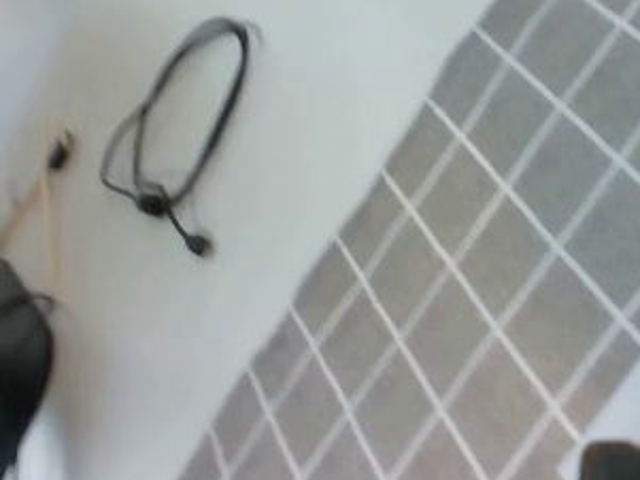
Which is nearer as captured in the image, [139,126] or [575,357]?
[575,357]

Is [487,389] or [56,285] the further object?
[56,285]

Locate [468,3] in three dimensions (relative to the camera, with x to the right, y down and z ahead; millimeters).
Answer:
(69, -111, 596)

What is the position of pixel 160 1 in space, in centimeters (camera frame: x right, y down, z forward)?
(-11.9, -17.9, 96.3)

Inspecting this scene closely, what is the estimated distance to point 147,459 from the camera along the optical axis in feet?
2.291

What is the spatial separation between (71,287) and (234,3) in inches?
8.97

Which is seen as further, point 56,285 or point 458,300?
point 56,285

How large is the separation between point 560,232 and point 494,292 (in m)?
0.037

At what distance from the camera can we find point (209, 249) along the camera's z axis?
73.5cm

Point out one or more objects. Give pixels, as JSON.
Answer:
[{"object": "black cable", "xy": [183, 115]}]

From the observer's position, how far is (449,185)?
55.0cm

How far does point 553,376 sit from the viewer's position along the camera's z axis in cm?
45.4

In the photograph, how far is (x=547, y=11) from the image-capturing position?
539 millimetres

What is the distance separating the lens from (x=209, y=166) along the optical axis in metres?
0.779

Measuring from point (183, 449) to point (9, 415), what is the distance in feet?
0.852

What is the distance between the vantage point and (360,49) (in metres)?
0.670

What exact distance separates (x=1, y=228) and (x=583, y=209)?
709 millimetres

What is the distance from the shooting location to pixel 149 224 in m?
0.824
